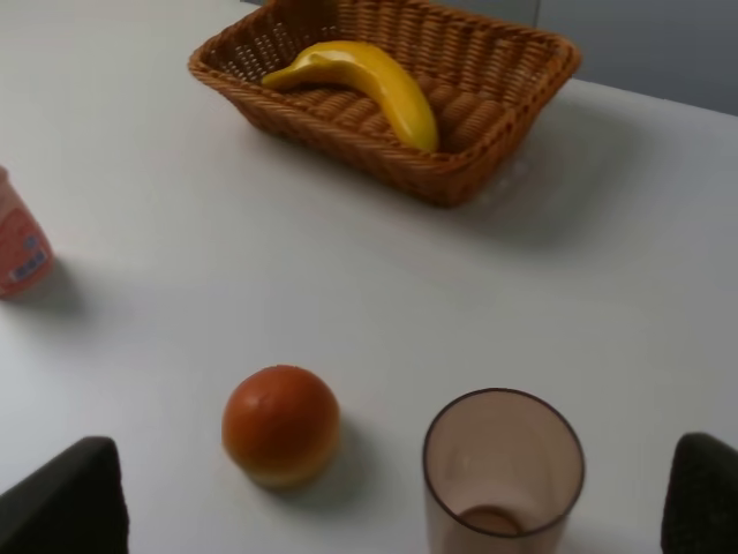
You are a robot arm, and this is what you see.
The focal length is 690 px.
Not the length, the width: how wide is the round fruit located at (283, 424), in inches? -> 2.5 inches
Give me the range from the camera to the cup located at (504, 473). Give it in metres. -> 0.357 metres
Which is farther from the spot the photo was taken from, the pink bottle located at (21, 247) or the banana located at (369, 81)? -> the banana
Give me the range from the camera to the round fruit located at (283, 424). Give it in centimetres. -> 36.8 centimetres
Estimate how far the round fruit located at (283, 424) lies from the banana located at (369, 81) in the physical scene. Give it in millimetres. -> 343 millimetres
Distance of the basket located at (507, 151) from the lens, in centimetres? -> 55.2 centimetres
